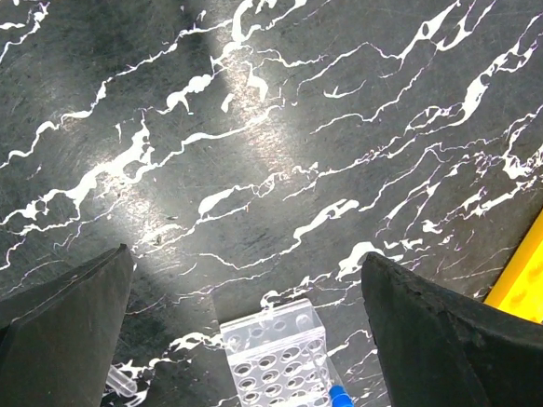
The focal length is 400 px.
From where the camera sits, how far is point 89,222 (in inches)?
9.54

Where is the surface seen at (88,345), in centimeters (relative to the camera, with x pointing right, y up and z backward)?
(-5.1, -4.0, -10.8)

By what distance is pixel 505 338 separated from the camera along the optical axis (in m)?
0.072

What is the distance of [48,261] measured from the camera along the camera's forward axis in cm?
24.6

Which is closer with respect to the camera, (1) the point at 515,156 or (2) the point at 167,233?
(2) the point at 167,233

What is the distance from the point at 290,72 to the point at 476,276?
0.265 metres

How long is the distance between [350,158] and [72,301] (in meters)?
0.211

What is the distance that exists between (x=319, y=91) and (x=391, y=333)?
0.164 metres

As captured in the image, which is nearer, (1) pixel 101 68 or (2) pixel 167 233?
(1) pixel 101 68

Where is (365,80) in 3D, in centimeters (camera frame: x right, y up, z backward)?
(5.7, 7.5, -25.0)

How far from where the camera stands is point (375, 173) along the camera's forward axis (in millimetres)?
286

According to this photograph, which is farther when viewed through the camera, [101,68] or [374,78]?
[374,78]

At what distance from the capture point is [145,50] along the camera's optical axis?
0.679 ft

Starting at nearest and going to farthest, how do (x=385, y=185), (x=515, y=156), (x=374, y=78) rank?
(x=374, y=78)
(x=385, y=185)
(x=515, y=156)

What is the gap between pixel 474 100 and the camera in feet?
0.919

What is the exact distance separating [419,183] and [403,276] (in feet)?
0.658

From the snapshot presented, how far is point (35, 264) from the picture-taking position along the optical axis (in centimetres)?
24.5

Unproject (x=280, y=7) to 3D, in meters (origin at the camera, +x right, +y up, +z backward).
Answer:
(0.005, 0.104, -0.216)

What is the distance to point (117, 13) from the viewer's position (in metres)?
0.195

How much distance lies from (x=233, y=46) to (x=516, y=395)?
0.201m

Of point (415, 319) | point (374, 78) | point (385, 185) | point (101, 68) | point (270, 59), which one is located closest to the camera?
point (415, 319)

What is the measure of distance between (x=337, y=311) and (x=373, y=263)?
218 millimetres

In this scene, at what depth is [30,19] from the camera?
18.6 cm
